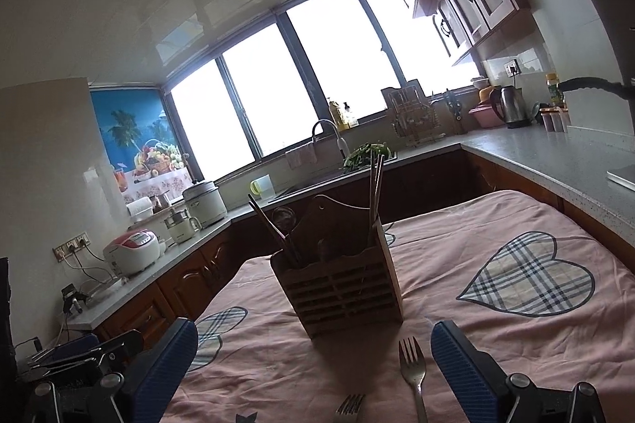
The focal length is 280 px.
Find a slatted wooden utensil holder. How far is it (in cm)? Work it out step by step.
Location: (343, 291)
Edges: (314, 198), (349, 327)
Size in pixels = sqrt((349 - 314)**2 + (327 - 198)**2) = 134 px
True size ~ 18.8 cm
Distance = focal length * true size / size in pixels = 280 * 18.8 / 134 = 39.3 cm
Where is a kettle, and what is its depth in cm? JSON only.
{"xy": [506, 96], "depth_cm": 105.8}
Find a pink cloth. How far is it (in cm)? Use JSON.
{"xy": [435, 241], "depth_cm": 52.4}
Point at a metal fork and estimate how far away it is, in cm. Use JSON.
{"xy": [409, 353], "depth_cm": 28.8}
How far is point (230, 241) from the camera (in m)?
1.714
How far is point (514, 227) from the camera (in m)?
0.422
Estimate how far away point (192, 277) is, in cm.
136.4
